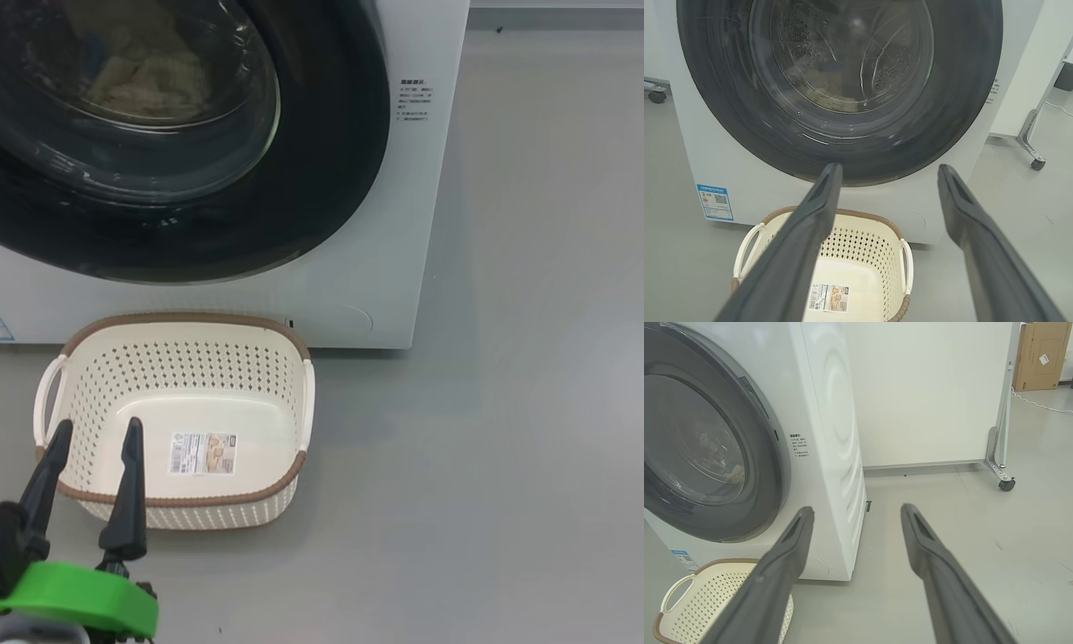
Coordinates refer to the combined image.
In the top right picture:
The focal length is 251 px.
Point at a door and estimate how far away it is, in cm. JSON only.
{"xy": [965, 58], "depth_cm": 38.1}
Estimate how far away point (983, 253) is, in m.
0.067
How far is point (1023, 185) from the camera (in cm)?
102.0
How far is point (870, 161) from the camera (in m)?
0.456
